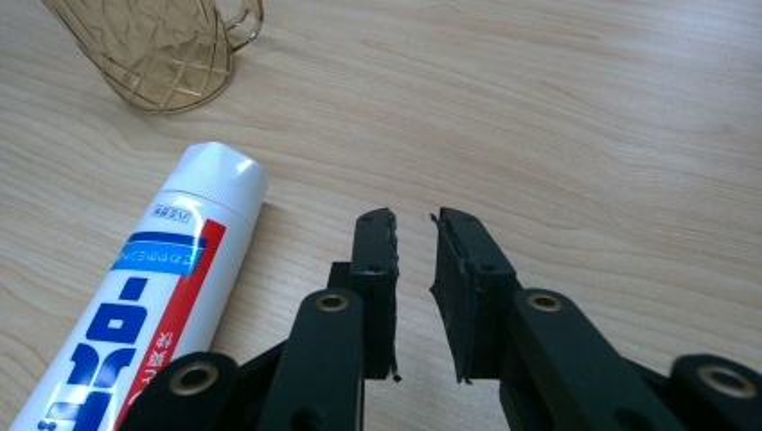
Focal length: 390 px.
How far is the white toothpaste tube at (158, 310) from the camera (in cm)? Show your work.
True size ≈ 4.1 cm
Endpoints: (106, 278), (210, 343)
Apparent size = √((210 - 106)² + (343 - 278)²) = 123 px
Depth = focal length × true size / apparent size = 390 × 4.1 / 123 = 13.0 cm
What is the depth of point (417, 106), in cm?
22.0
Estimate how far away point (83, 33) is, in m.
0.185
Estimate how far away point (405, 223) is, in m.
0.178
